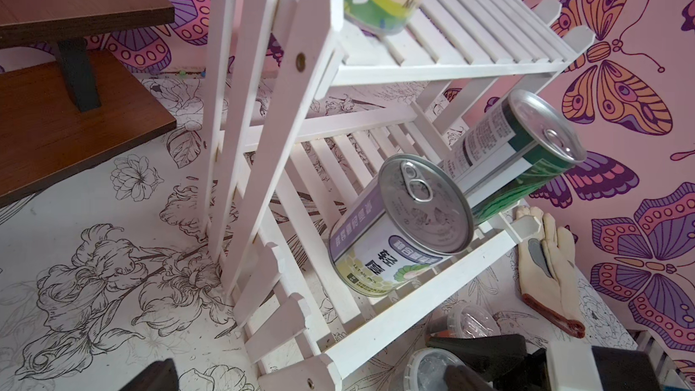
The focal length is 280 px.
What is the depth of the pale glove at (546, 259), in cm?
57.0
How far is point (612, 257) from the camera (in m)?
0.59
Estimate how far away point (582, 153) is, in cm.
22.5
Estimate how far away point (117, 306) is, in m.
0.28
